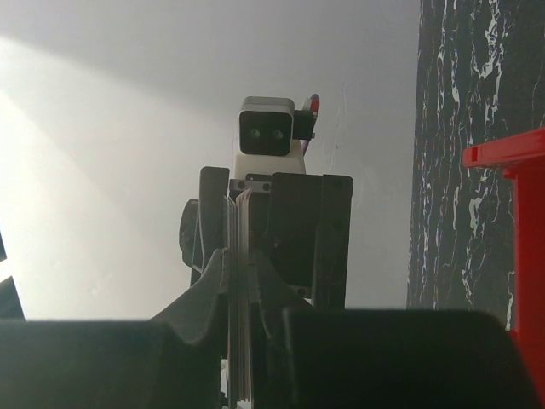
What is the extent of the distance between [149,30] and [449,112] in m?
0.536

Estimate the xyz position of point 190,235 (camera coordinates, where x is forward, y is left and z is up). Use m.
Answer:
(0.364, 0.082, -0.031)

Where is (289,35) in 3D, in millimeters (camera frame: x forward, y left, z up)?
(647, -28, 294)

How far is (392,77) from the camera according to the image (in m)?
0.645

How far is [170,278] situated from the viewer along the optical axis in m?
0.836

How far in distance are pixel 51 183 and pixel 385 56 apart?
73.5cm

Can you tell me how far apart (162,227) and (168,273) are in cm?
11.2

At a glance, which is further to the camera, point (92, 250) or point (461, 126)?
point (92, 250)

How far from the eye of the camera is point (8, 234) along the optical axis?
2.809 feet

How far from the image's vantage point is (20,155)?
2.571ft

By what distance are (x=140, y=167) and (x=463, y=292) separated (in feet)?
2.031

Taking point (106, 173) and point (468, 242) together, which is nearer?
point (468, 242)

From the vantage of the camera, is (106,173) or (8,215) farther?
(8,215)

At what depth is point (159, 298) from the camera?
85.8cm

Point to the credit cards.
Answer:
[241,290]

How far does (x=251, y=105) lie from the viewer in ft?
0.912

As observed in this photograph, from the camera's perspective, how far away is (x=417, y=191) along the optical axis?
2.001 ft

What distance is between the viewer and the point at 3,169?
2.620ft
